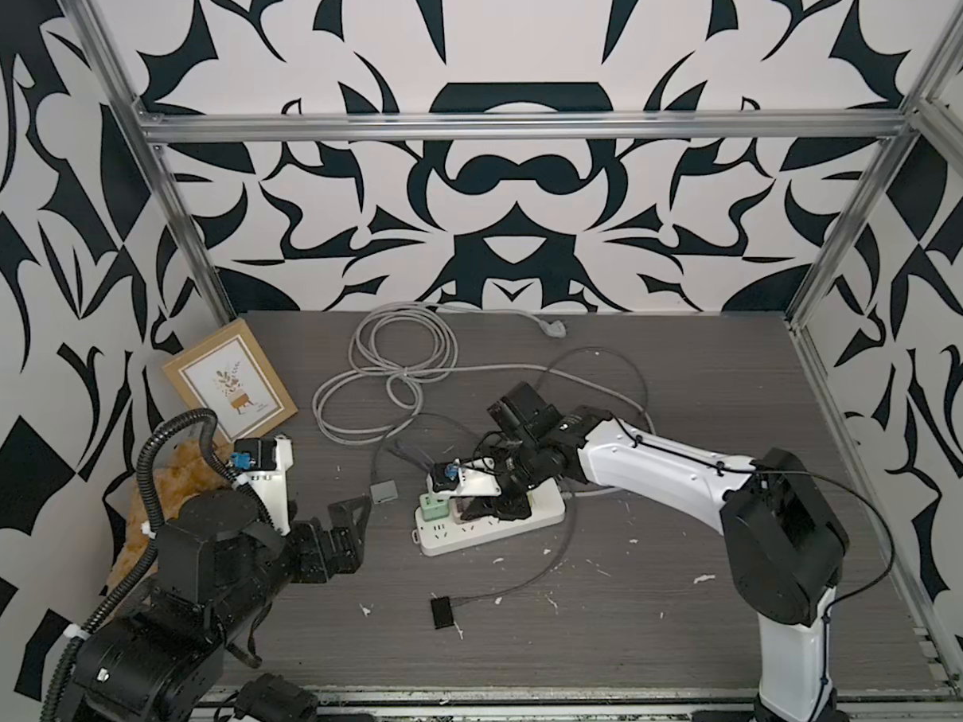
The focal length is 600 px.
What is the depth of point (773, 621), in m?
0.53
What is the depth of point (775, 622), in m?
0.53
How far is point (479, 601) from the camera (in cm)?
87.0
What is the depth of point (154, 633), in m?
0.44
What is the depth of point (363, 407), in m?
1.09
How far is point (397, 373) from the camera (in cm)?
109.6
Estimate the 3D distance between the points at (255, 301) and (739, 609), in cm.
103.9
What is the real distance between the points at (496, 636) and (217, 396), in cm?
57.7
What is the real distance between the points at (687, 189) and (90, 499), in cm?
107.1
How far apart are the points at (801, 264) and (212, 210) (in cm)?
110.7
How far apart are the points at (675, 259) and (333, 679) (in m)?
0.93
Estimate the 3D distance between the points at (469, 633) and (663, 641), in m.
0.27
